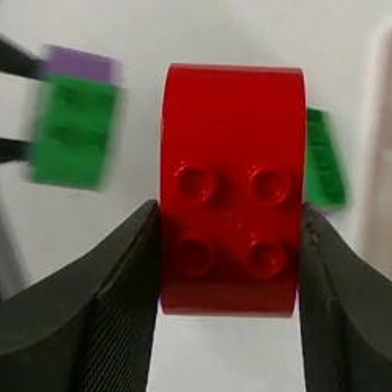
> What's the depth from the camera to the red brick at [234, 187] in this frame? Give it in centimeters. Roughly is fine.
around 14 centimeters
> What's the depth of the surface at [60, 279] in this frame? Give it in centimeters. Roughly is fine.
around 10 centimeters
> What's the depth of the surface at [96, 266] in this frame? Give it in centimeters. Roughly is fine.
around 11 centimeters
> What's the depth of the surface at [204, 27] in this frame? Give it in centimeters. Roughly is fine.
around 46 centimeters
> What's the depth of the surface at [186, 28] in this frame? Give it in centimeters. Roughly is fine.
around 47 centimeters
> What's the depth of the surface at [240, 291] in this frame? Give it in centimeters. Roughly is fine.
around 14 centimeters
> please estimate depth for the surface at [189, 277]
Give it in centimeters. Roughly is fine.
around 14 centimeters
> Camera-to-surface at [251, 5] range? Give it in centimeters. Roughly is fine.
around 42 centimeters
